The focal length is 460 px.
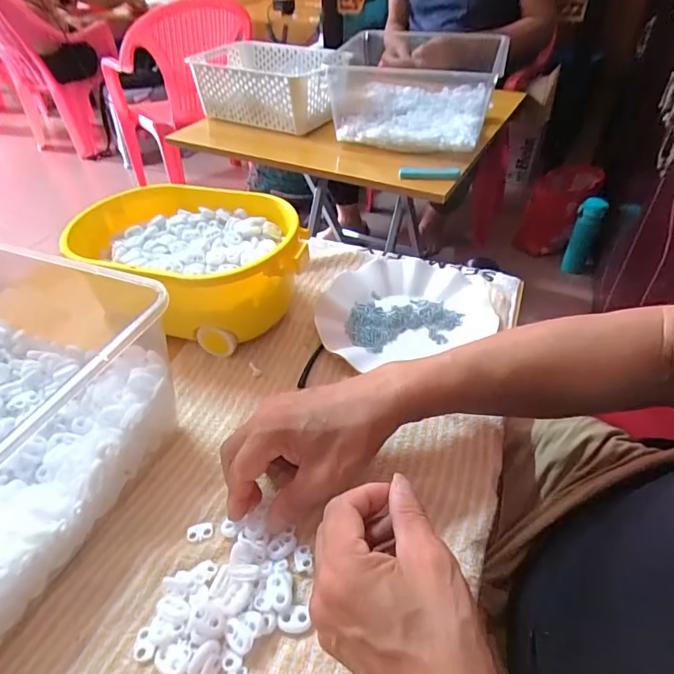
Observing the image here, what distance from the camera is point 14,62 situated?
1881mm

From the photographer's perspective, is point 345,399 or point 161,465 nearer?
point 345,399

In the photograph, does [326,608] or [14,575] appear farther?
[14,575]

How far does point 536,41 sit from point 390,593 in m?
1.505

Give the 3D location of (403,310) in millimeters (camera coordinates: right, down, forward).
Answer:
(73, -29, 507)

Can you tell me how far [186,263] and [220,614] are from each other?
0.314m

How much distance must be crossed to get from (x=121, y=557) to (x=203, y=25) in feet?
5.017

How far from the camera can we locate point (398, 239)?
1.366 meters

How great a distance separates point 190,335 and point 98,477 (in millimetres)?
177

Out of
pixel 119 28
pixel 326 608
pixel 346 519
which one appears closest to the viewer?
pixel 326 608

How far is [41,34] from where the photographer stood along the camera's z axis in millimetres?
1680

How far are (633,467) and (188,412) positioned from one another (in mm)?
403

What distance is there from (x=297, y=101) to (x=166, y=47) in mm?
711

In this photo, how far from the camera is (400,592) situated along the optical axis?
0.222m

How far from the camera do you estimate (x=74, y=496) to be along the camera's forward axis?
0.312 m

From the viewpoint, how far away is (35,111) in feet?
7.454

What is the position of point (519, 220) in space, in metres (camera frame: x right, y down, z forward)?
(0.579, -0.368, 1.462)

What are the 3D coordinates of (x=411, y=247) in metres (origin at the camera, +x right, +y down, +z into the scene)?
(0.225, -0.271, 1.404)

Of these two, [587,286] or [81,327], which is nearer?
[81,327]

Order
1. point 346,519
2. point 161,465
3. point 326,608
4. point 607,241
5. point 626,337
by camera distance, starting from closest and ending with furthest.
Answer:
point 326,608
point 346,519
point 626,337
point 161,465
point 607,241

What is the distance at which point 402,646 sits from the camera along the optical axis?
0.209 m

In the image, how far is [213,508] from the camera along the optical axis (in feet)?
1.160

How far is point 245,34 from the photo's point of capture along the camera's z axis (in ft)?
4.621
